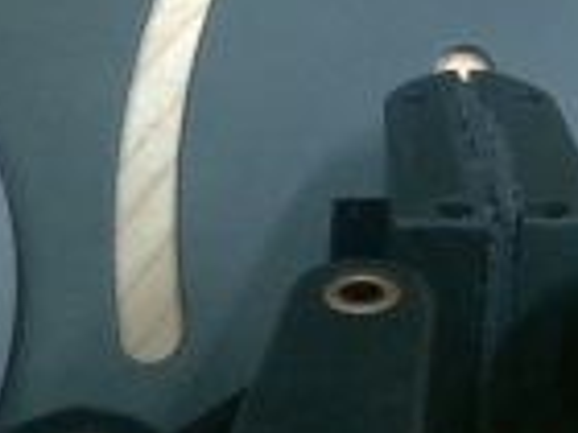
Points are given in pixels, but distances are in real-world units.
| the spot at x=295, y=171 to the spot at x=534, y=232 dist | 5.1 centimeters |
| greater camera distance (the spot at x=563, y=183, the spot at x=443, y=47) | the spot at x=443, y=47 |
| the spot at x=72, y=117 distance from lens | 12.1 centimeters |
